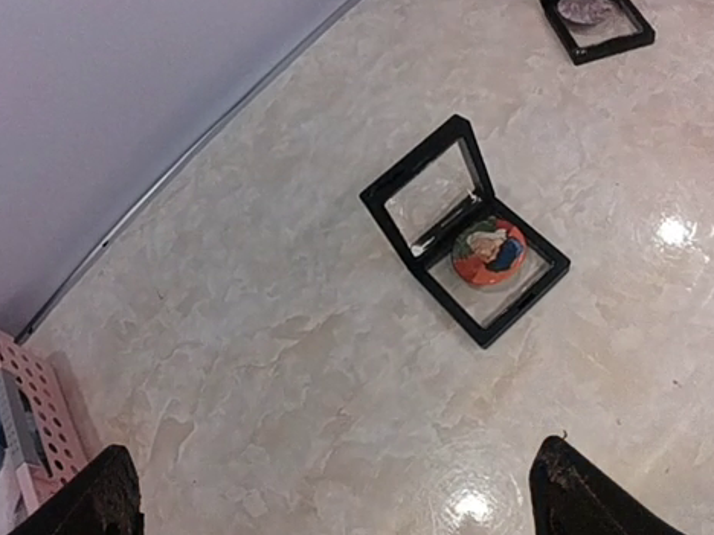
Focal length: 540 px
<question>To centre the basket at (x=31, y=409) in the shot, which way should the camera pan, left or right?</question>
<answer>left</answer>
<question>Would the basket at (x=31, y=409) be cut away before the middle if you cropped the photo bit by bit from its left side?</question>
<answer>yes</answer>
